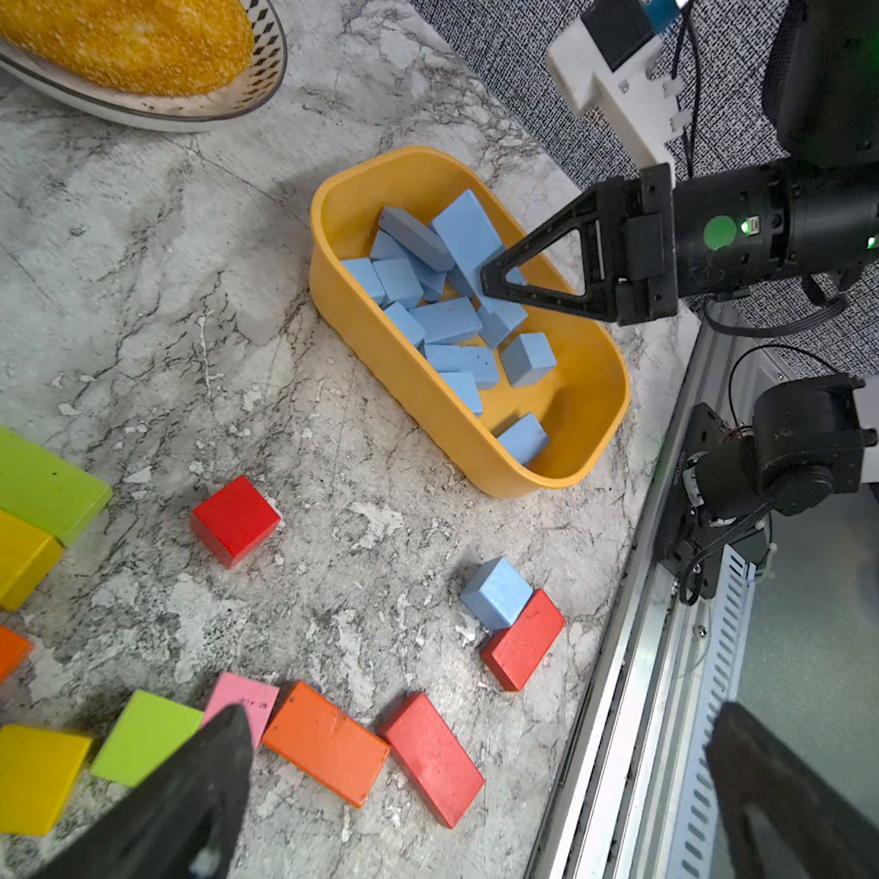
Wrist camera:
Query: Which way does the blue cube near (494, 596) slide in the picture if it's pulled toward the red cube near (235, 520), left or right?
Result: left
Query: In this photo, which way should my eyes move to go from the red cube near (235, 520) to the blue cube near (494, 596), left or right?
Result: right
